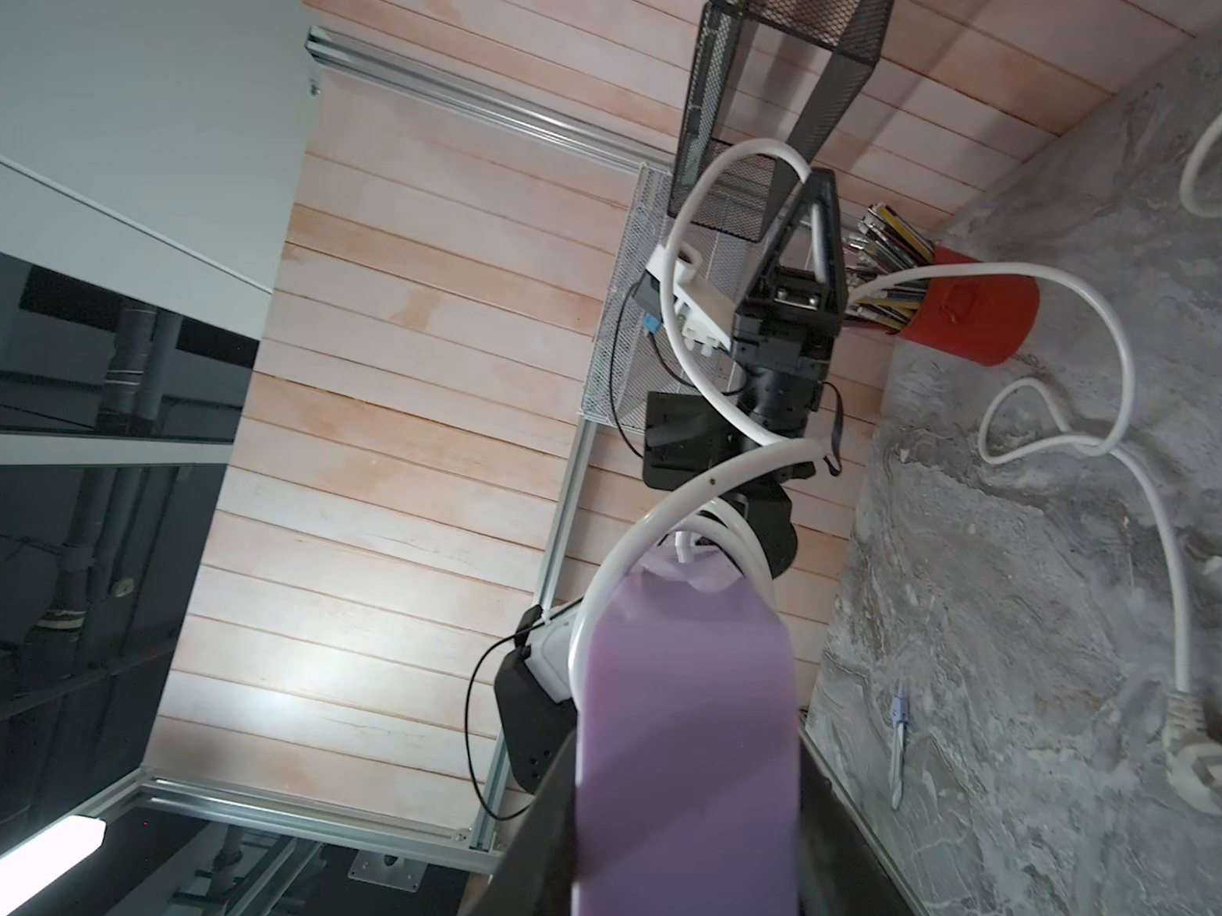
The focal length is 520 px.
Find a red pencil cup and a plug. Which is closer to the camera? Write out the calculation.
Red pencil cup: pixel (975, 320), depth ≈ 51.5 cm
Plug: pixel (1209, 777), depth ≈ 29.2 cm
Compare the depths: 29.2 < 51.5
Closer: plug
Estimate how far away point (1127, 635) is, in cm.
35.6
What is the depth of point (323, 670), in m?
0.779
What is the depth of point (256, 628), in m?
0.772
